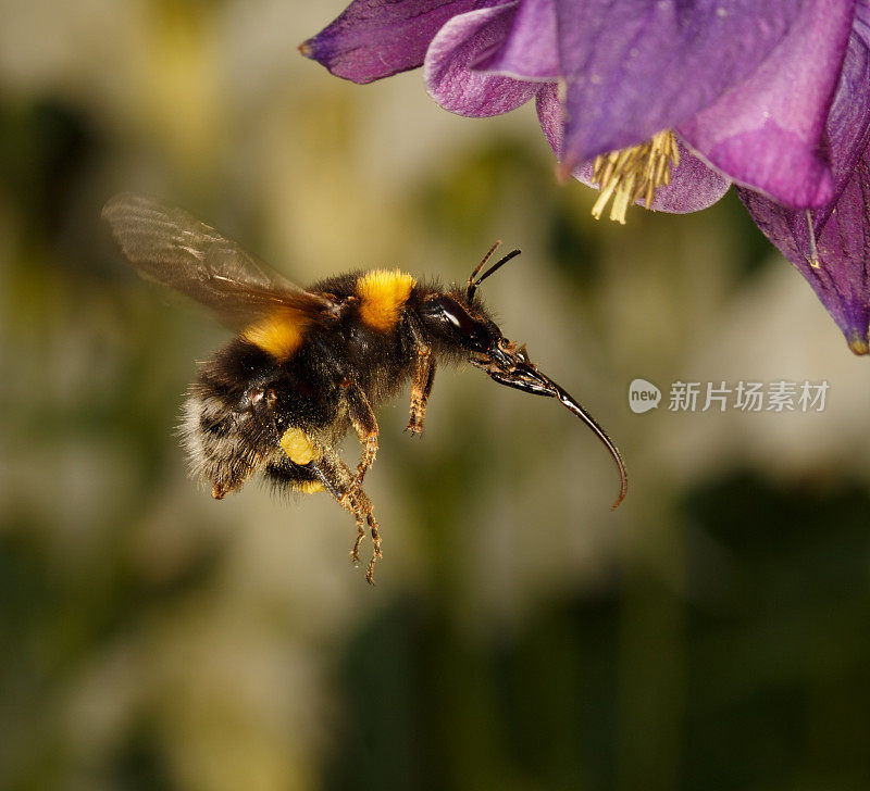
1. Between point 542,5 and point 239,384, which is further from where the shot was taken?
Point 239,384, I'd say.
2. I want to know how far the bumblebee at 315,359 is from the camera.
It's roughly 86 millimeters from the lens.
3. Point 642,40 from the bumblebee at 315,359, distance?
It's about 28 millimeters.
